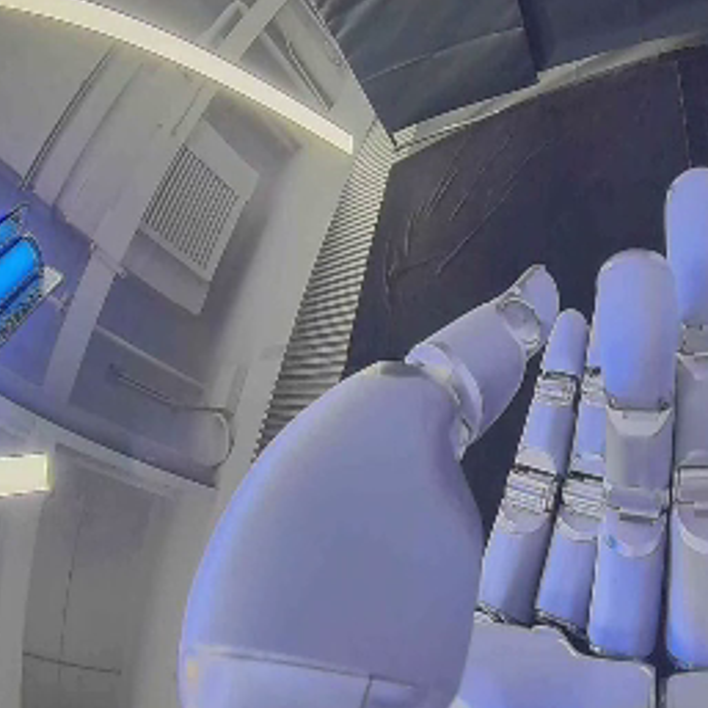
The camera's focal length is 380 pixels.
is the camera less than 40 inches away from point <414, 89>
No
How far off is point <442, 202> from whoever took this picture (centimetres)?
126.1 centimetres
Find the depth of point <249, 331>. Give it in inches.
85.0 inches
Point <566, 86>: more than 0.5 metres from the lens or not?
Yes
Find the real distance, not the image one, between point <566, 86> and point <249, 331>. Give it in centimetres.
182.4 centimetres
